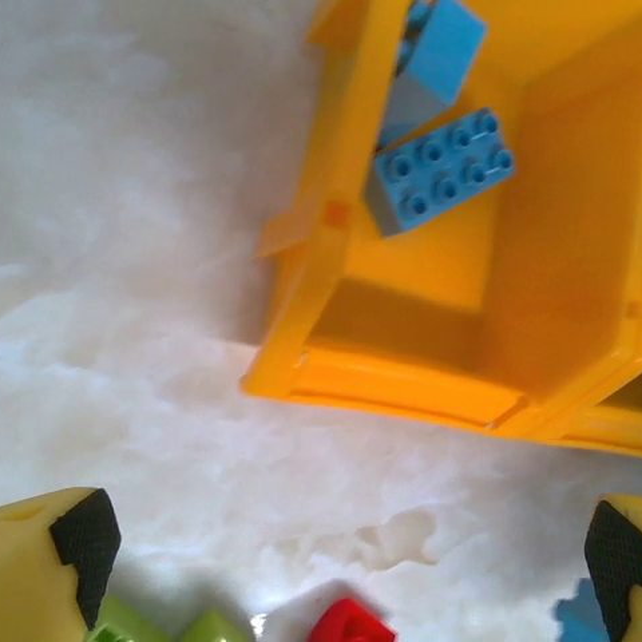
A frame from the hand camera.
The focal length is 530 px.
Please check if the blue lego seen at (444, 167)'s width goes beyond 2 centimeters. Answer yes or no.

Yes.

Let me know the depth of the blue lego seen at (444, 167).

Approximately 21.7 centimeters.

